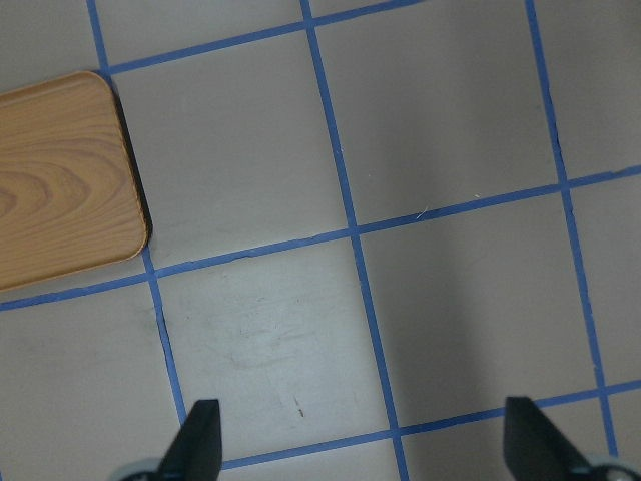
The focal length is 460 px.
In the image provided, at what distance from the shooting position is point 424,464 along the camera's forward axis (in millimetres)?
540

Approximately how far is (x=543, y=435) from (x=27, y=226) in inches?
23.06

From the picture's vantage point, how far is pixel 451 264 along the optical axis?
529mm

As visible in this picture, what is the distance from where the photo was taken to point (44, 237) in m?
0.541

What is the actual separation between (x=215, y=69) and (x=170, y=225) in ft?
0.610

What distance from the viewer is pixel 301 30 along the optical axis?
1.718 feet

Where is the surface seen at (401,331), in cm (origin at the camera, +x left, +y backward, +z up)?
(-9.0, -53.4, -10.2)

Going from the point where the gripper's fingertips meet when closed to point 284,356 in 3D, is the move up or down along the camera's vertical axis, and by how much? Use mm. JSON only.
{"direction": "down", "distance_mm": 75}

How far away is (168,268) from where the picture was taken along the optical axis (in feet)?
1.774

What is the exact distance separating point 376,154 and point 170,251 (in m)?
0.261

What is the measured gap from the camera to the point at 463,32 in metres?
0.518

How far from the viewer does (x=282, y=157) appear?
530 millimetres

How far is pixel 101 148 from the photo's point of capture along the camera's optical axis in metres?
0.533

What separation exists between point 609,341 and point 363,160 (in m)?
0.347

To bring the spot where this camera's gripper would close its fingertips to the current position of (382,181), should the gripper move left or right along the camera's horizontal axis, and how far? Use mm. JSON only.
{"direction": "right", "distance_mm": 54}

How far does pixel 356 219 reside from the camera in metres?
0.531

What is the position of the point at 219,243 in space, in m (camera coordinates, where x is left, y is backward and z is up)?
(0.120, -0.537, -0.001)

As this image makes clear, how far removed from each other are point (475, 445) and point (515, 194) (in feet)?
0.956

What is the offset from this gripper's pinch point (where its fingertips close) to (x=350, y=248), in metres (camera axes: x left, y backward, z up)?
(-0.018, -0.372, 0.051)

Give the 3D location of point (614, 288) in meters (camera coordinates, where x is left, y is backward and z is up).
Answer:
(-0.329, -0.524, -0.052)

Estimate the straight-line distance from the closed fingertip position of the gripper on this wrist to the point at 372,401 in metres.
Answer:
0.402

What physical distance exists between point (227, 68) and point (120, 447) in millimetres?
462
